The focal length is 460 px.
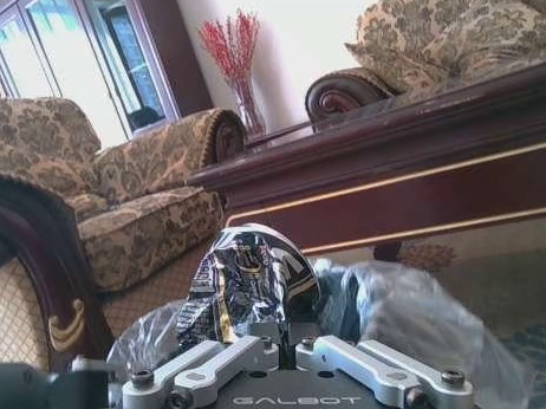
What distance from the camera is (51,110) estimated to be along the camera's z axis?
184.1 centimetres

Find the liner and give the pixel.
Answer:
[405,316]

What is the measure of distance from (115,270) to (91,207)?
492mm

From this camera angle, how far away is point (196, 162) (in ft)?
5.169

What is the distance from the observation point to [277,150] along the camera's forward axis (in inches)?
30.68

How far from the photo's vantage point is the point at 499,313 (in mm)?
1023

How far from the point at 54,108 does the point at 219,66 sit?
1.499 meters

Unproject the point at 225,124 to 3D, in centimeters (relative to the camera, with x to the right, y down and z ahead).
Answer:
(-17.8, -29.4, 172.2)

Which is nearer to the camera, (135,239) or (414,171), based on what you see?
(414,171)

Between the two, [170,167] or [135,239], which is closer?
[135,239]

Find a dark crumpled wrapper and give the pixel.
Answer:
(252, 274)

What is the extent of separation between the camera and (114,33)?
3.030 metres

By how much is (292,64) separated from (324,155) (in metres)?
2.320

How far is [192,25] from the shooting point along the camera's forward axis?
3158 millimetres

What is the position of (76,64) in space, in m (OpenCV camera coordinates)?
(-1.382, -0.984, 3.232)

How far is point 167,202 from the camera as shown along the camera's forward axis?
132.0cm

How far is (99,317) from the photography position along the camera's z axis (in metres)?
1.107

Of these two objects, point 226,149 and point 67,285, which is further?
point 226,149

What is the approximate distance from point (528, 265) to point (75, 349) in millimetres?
1139
